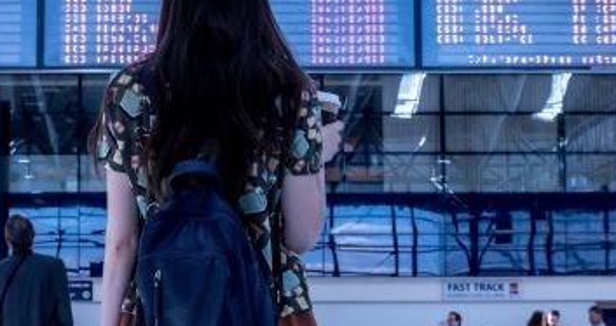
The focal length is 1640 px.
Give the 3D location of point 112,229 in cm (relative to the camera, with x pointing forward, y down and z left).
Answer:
(291, 12, 35)

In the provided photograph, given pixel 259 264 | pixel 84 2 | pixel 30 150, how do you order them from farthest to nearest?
pixel 30 150
pixel 84 2
pixel 259 264

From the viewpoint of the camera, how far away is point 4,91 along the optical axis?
29.7 m

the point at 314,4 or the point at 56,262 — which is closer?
the point at 56,262

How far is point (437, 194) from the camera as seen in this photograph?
31957 mm

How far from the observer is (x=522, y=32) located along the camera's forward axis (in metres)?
13.7

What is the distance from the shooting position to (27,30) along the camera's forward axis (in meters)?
13.6

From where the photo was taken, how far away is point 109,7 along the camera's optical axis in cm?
1353

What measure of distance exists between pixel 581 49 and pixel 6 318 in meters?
6.76

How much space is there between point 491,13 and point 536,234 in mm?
18859

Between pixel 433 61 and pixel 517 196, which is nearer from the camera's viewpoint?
pixel 433 61

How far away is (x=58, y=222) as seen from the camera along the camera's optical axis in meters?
29.8

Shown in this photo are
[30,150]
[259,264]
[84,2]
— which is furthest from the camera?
[30,150]

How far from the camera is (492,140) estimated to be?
107 feet

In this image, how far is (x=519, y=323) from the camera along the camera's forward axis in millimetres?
29600

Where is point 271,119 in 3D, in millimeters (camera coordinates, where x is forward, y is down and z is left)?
(2825, -75, 63)

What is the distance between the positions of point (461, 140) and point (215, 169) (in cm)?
2991

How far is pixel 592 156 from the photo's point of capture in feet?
107

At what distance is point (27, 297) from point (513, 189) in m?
24.6

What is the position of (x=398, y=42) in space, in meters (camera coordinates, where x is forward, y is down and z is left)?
(13.70, -1.00, -0.76)

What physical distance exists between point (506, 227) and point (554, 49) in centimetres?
1861

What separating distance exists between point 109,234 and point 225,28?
1.37 ft

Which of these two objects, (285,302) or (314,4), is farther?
(314,4)
